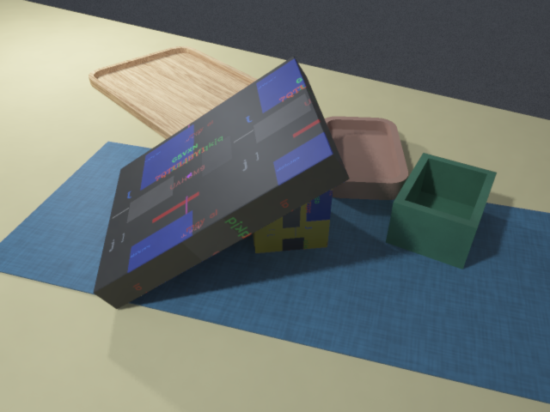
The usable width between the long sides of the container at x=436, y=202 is 5.5 cm.
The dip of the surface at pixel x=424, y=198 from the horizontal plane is 0 degrees.
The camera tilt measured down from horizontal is 39 degrees.
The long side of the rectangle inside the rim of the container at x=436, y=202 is 7.5 cm.
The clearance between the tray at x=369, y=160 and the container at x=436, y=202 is 0.8 cm.
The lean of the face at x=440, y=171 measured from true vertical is 0 degrees.
